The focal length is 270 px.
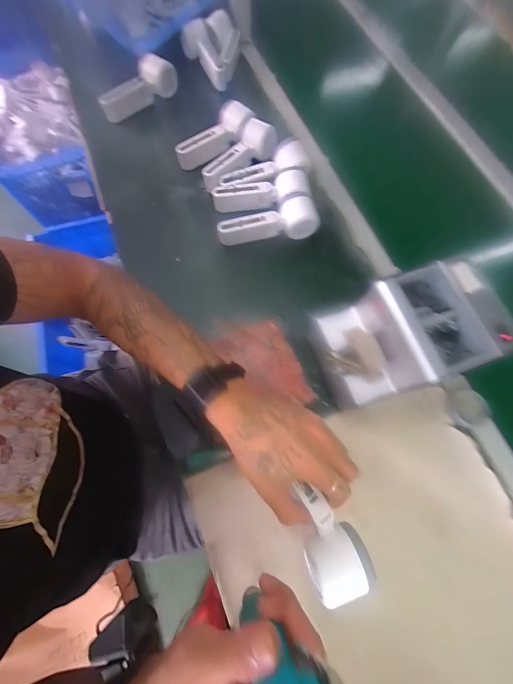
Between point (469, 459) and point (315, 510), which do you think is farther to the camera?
point (469, 459)

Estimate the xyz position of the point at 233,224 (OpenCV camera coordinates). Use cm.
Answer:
(-3.7, -19.0, 43.5)

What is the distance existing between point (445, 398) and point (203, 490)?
1.214 feet

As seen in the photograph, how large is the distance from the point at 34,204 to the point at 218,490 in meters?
1.185

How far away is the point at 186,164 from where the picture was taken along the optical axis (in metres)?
0.494

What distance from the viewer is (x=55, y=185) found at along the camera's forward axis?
3.031ft

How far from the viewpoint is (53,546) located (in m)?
0.255

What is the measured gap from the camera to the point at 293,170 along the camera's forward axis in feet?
1.483

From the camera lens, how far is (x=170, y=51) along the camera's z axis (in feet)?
1.730

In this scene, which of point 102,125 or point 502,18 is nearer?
point 102,125

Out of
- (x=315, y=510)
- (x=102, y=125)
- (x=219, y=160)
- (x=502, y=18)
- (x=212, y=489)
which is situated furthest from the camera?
(x=502, y=18)

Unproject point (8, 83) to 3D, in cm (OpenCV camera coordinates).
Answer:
(-81.5, -85.2, 88.8)

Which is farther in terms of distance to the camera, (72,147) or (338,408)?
(72,147)

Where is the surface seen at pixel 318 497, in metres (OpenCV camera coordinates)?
(0.064, 0.160, 0.278)

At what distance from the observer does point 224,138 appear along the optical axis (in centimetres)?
48.3

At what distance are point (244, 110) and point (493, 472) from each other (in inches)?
26.83

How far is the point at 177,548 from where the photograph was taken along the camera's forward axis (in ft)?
1.521

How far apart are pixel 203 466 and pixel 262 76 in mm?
736

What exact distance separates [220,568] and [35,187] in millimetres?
1221

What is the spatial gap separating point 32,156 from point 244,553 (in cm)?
124.5

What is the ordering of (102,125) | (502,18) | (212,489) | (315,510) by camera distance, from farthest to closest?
(502,18) → (102,125) → (212,489) → (315,510)

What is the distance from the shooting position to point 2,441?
0.218 m

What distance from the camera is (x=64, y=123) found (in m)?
0.891
